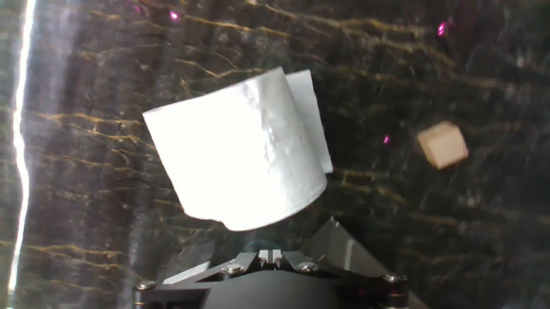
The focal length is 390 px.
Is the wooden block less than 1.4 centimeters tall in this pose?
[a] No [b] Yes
a
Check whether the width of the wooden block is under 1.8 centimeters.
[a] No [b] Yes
a
